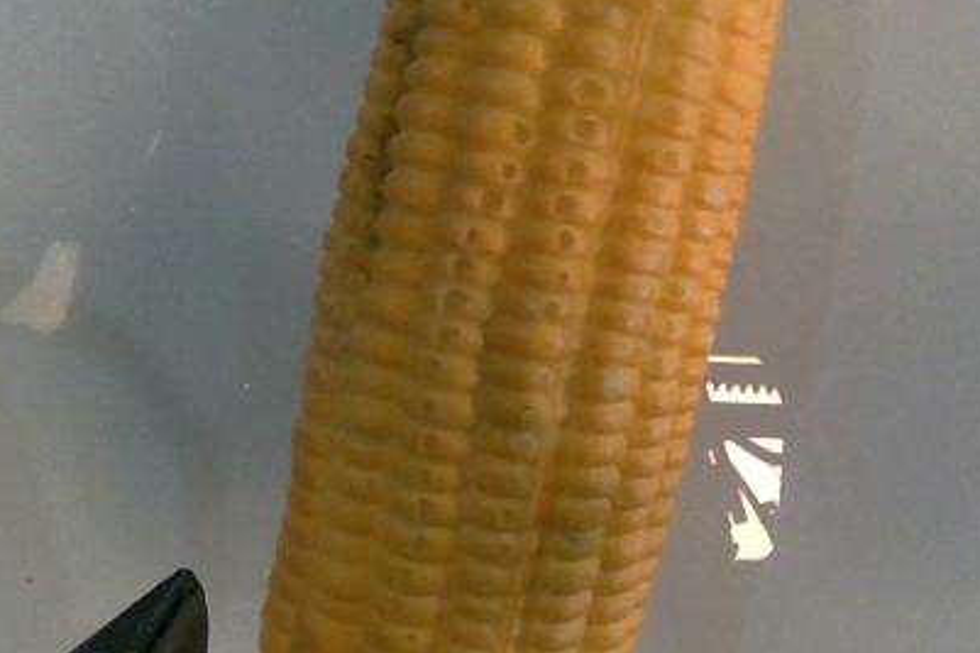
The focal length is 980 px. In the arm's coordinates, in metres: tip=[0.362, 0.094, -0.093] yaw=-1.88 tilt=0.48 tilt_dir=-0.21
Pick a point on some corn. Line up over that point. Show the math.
Corn: pixel (543, 177)
Going straight down, the gripper lands at: (599, 589)
Error right in the image: about -0.007 m
Error up in the image: about 0.045 m
Image right, in the arm's axes = (cos(yaw), sin(yaw)) = (cos(-1.88), sin(-1.88)) = (-0.304, -0.953)
Image up, in the arm's axes = (-sin(yaw), cos(yaw)) = (0.953, -0.304)
Move = error right * image right + error up * image up = -0.007 * (-0.304, -0.953) + 0.045 * (0.953, -0.304) = (0.045, -0.007) m
Goal = tip + move = (0.362, 0.094) + (0.045, -0.007) = (0.407, 0.087) m
Length of the move = sqrt(0.045^2 + (-0.007)^2) = 0.046 m
Lined up to begin with (within 0.02 m)? 0.046 >= 0.02, so no
